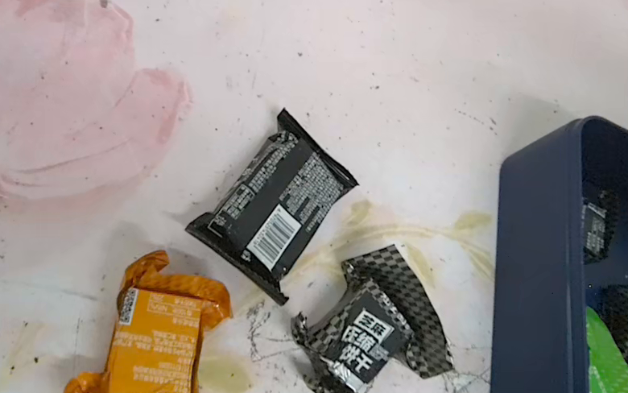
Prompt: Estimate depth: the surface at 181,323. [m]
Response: 0.223 m

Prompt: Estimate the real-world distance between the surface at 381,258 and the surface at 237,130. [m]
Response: 0.094 m

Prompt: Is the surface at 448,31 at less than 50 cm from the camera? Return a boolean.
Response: true

